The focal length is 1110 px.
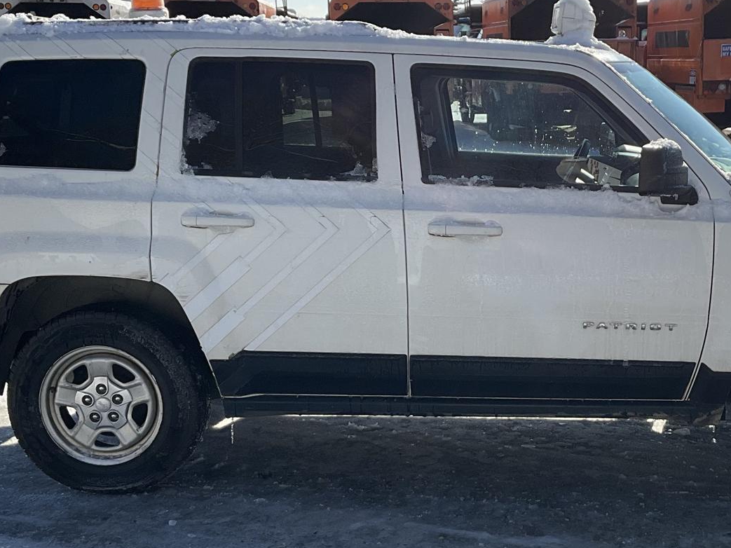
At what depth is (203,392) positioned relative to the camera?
508 cm

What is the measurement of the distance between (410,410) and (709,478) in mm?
1449

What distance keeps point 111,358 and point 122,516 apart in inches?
27.0

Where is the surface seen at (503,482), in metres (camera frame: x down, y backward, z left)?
(0.97, -5.10, -0.64)

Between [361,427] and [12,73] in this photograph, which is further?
[361,427]

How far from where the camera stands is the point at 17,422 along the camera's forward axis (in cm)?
508

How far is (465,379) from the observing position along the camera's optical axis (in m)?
4.79

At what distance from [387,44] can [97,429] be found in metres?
2.13

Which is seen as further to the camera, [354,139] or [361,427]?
[361,427]

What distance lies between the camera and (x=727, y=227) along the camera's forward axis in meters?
4.53

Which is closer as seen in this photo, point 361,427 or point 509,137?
point 509,137

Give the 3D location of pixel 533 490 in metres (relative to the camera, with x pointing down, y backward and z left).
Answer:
(0.98, -4.99, -0.76)

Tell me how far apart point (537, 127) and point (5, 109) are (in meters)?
2.32

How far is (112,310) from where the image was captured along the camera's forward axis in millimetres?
5057

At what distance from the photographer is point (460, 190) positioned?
15.4 ft

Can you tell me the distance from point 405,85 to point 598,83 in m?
0.82

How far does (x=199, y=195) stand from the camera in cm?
487

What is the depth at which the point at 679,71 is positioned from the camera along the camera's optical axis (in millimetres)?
18584

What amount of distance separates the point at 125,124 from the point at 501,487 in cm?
232

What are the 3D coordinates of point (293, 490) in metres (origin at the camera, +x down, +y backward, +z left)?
(0.99, -5.11, 0.32)

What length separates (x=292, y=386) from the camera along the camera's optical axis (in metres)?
4.93
